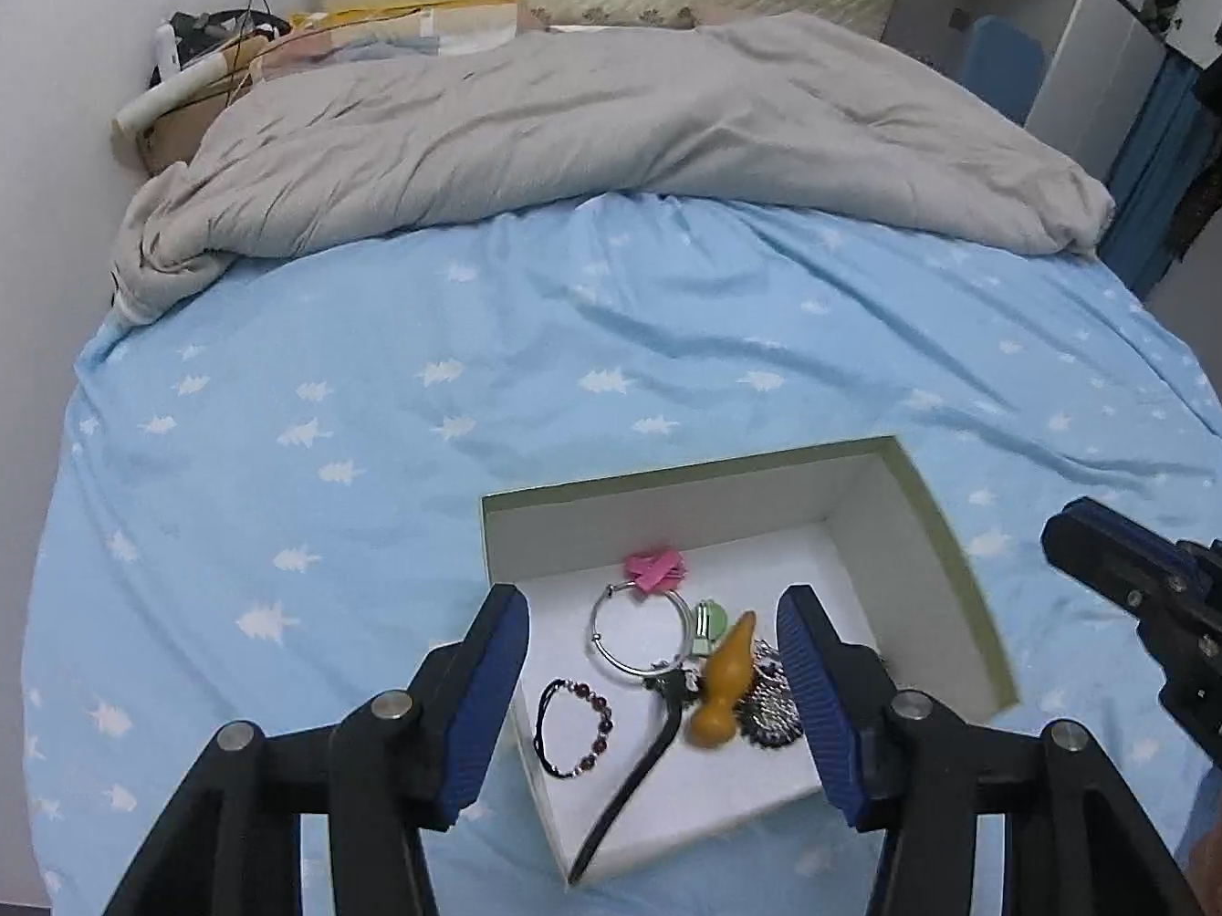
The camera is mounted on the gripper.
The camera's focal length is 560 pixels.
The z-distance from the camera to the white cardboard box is 364 millimetres.
